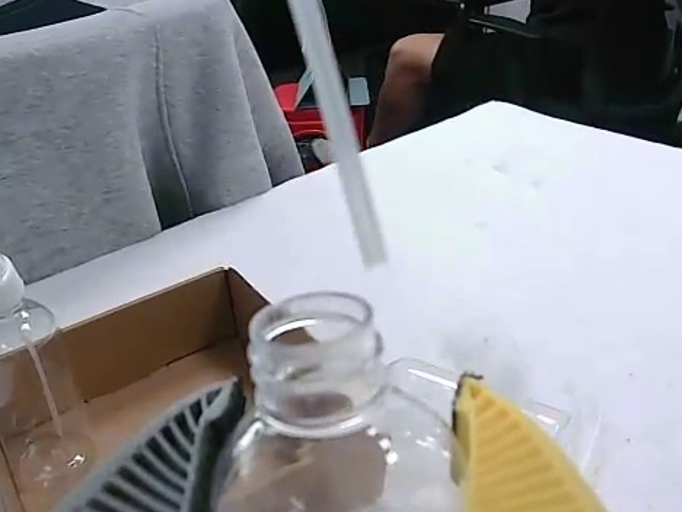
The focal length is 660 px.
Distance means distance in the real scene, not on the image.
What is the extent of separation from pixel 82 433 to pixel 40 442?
2.2 centimetres

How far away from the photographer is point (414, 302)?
473 mm

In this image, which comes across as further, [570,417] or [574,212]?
[574,212]

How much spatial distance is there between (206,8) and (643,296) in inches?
16.01

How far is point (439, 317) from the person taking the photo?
45.5 centimetres

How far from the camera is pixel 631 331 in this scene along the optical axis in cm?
42.7

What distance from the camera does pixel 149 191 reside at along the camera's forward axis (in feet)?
1.837

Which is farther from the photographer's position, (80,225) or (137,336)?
(80,225)

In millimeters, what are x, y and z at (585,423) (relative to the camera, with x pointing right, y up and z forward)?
(133, -92, 365)

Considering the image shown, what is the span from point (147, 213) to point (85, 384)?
0.215 meters

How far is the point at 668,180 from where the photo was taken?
1.954 ft

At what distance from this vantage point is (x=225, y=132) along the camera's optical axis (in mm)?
590

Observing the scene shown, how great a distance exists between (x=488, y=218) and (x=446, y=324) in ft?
0.495

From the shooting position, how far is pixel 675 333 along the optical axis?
1.384 feet

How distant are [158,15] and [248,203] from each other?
0.185 m

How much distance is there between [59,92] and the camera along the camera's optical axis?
1.573 ft

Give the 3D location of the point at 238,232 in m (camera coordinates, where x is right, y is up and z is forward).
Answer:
(-0.092, 0.021, 0.584)

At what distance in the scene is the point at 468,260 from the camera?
0.512 meters

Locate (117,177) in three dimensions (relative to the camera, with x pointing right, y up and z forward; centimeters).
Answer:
(-18.3, 6.4, 53.3)

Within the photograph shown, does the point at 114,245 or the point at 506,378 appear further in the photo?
the point at 114,245

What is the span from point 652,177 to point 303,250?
319 mm
